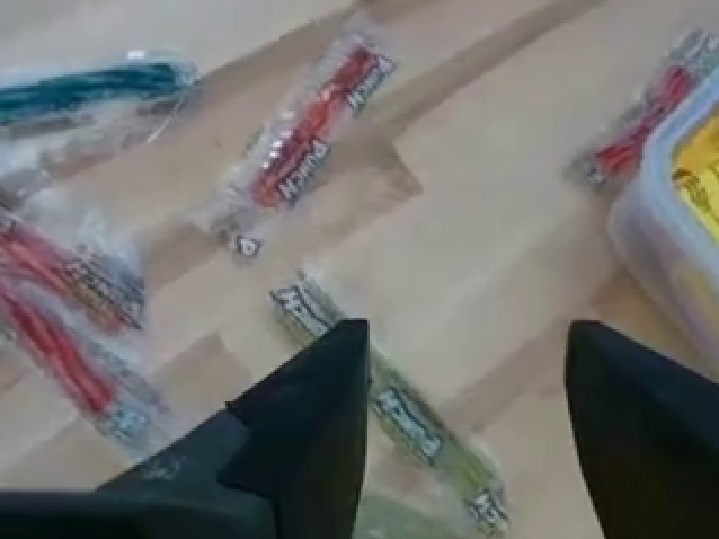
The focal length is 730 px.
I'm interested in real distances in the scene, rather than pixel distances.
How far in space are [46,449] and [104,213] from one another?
0.271ft

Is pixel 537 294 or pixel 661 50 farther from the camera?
pixel 661 50

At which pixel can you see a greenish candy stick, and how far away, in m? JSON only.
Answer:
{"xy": [393, 431], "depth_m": 0.269}

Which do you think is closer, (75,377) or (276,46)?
(75,377)

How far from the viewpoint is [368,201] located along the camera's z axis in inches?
11.56

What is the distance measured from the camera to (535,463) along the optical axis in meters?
0.279

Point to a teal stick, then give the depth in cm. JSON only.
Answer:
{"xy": [39, 102], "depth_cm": 27.1}

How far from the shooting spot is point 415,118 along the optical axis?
1.016 ft

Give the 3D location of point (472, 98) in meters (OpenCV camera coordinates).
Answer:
(0.050, -0.076, 0.320)

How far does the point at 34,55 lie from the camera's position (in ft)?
0.906

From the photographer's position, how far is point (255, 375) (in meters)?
0.263

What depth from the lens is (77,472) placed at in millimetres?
240

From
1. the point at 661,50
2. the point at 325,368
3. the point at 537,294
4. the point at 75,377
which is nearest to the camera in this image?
the point at 325,368

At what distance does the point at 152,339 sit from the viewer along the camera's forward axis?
0.845 feet

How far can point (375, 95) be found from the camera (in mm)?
308

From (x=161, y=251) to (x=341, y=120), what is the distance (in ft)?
0.298

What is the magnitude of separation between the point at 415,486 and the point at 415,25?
0.197 m

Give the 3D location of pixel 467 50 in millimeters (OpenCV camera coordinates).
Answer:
(49, -100, 326)

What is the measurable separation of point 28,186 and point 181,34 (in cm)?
8.6
